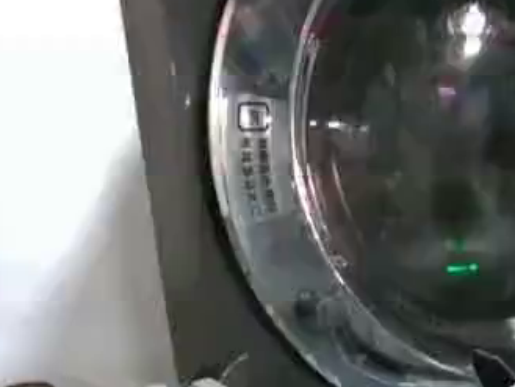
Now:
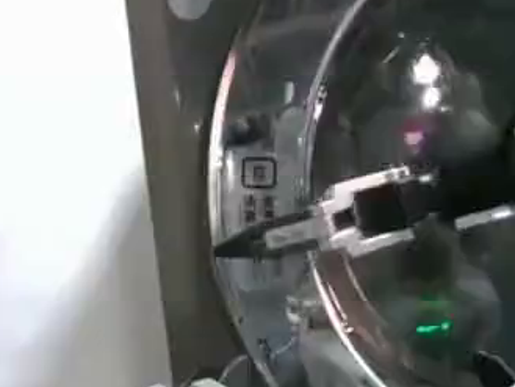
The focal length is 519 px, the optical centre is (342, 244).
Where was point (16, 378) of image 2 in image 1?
[14, 346]
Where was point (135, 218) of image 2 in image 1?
[134, 186]
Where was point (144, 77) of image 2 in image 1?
[138, 20]
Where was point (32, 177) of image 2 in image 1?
[25, 143]
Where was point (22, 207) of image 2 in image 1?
[16, 173]
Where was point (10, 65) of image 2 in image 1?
out of view
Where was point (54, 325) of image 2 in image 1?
[51, 293]
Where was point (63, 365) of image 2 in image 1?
[61, 334]
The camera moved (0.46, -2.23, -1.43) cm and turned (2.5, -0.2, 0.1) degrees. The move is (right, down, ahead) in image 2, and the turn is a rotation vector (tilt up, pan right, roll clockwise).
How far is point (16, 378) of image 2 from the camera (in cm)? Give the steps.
Match in image 1: (14, 346)
Lens distortion: small
With the camera's turn undone = (14, 346) rotated by (-2.5, 0.2, -0.1) degrees = (14, 370)
Shift in y = 370 − 378 = -8 px, too small to triangulate
Depth by eye ≈ 120.4 cm
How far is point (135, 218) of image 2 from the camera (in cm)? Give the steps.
Match in image 1: (134, 186)
Lens distortion: small
With the camera's turn undone = (134, 186) rotated by (-2.5, 0.2, -0.1) degrees = (137, 209)
Shift in y = 209 − 218 = -9 px, too small to triangulate
Depth by eye ≈ 119.7 cm
